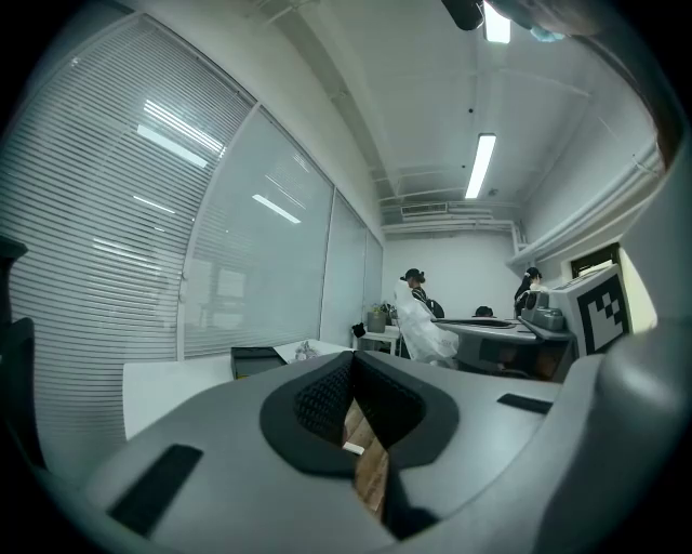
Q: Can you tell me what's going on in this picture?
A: A fisheye view from a gripper shows a white room with glass partitions and blinds along the left, and people near a table at the far end.
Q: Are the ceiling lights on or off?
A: On
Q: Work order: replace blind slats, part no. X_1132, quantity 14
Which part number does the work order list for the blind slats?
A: Part no. X_1132
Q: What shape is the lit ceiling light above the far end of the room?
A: It is a long, narrow rectangle.
Q: What's the depth of the spot at pixel (306, 202) in this frame in meters? Answer in a sentence.
A: It's 1.23 m away.
Q: How far into the scene is the box at (260, 360), counting from the camera in meters? Tell me briefly.
A: Depth: 0.57 m.
